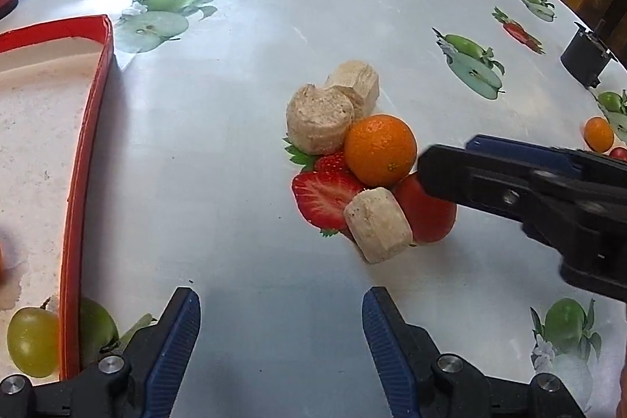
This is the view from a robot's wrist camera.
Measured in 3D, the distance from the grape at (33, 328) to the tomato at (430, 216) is 17.2 cm.
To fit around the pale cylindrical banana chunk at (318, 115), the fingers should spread 3.1 cm.
